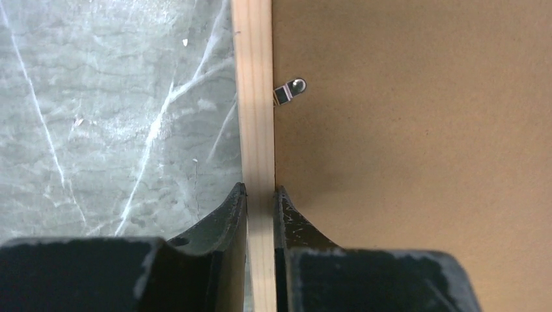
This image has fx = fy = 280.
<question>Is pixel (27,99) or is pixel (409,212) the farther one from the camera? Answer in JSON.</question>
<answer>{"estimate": "pixel (409,212)"}</answer>
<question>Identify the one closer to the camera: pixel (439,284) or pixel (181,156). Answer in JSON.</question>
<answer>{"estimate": "pixel (439,284)"}</answer>
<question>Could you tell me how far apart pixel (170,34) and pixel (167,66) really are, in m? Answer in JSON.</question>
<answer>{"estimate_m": 0.014}</answer>
